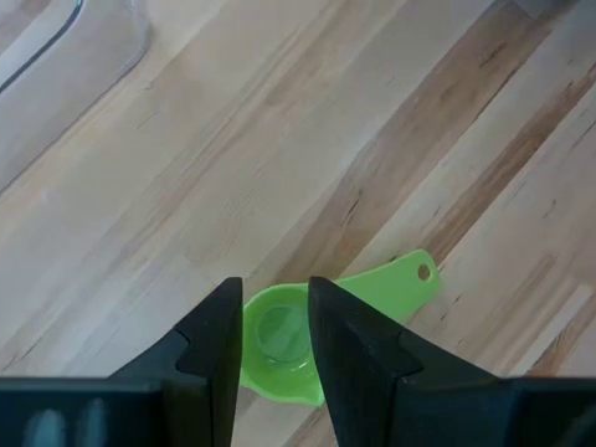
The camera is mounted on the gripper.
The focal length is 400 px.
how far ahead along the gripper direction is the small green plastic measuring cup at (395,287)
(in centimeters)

11.3cm

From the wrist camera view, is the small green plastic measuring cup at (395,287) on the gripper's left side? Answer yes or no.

no

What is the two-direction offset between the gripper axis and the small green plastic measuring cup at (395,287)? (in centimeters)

8.0cm to the right, 5.9cm down

